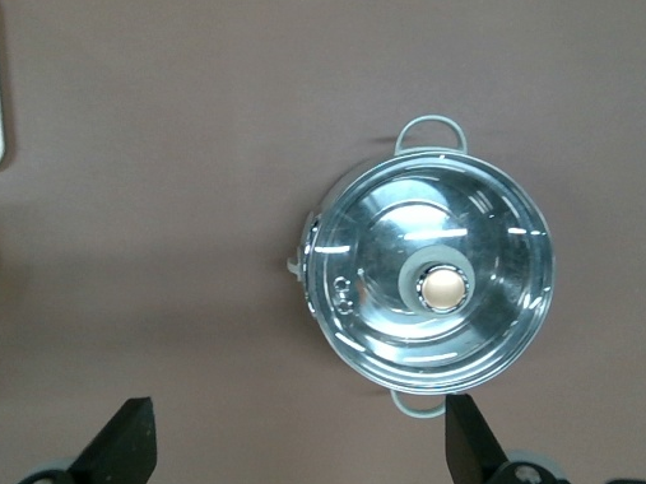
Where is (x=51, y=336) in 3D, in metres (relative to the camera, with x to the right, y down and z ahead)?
(-0.344, 0.120, 0.632)

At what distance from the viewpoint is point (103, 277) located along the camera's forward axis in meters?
0.621

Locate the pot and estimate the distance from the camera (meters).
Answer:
(432,288), 0.434 meters

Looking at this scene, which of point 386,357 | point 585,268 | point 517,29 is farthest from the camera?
point 585,268

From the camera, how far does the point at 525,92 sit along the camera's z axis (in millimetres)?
583

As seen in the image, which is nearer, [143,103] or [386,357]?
[386,357]

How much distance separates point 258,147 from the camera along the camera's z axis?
0.597 m

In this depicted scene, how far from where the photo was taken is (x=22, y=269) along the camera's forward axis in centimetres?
62.1

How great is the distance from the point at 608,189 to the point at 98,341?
26.23 inches

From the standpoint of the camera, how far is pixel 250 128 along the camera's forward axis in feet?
1.949

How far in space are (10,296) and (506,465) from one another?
671 mm

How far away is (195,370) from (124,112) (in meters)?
0.331

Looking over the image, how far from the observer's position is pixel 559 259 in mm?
610

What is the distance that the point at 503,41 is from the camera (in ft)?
1.889

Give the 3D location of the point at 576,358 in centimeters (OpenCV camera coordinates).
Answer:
(32.5, 14.9, 62.7)

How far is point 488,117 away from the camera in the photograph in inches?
23.17

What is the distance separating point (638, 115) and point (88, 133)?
0.672m

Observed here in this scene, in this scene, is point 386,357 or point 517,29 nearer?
point 386,357
